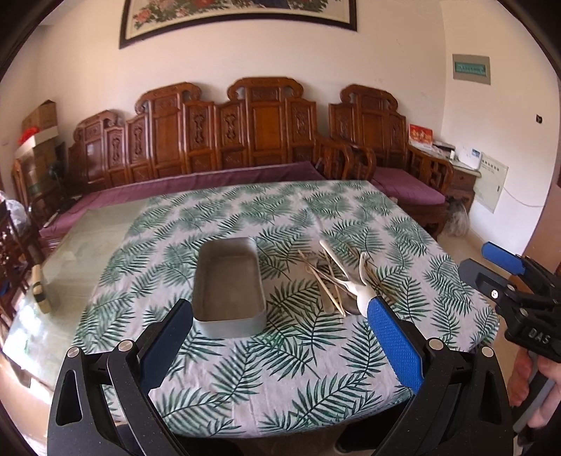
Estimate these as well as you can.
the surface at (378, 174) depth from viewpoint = 127.3 centimetres.
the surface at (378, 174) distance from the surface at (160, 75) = 169.3 centimetres.
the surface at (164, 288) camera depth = 40.3 centimetres.
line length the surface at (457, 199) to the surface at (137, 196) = 227.8 centimetres.
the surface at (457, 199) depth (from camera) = 127.0 centimetres.
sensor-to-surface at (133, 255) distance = 48.5 centimetres.
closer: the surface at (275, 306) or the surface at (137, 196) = The surface at (275, 306).
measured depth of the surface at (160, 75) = 102.4 centimetres.
